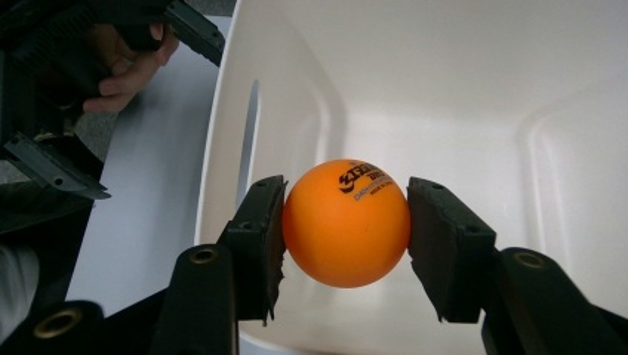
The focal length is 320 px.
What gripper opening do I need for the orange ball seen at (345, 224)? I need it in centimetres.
Close to 3.2 centimetres.

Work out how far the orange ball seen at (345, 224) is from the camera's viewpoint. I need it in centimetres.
I'd say 7.3 centimetres.

